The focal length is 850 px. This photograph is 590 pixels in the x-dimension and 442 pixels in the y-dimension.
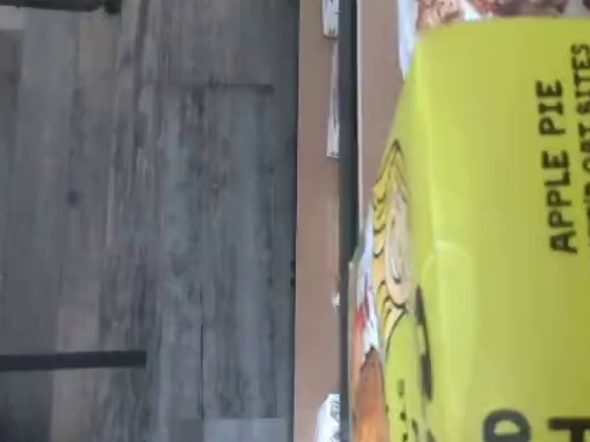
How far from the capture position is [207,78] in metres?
1.121

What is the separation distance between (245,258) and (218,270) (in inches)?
1.43

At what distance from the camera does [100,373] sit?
3.276 ft

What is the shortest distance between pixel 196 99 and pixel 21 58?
226 millimetres

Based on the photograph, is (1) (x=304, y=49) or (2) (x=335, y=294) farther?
(1) (x=304, y=49)

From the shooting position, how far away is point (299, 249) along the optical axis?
0.982 m

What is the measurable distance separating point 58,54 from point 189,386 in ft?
1.513

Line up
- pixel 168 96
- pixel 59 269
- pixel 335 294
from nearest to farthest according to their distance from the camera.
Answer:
pixel 335 294
pixel 59 269
pixel 168 96

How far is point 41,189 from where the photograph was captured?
3.493 feet

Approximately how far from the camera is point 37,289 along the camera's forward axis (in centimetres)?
102.7

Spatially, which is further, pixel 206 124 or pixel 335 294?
pixel 206 124

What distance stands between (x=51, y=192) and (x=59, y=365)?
0.214 metres

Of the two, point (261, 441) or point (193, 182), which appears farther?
point (193, 182)

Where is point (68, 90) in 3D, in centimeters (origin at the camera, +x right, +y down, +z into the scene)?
(-28.7, -16.4, 110.6)

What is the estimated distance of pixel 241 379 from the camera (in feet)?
3.296

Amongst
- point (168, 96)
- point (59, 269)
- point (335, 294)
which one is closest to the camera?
point (335, 294)

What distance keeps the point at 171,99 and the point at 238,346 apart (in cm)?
33.4

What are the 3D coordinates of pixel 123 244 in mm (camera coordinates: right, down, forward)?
(-209, 29, 1048)

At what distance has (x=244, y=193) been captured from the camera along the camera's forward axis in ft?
3.531

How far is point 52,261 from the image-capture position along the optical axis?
1038mm

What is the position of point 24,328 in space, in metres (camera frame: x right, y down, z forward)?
(-0.317, 0.127, 1.012)

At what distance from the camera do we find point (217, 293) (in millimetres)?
1035

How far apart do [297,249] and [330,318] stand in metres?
0.089
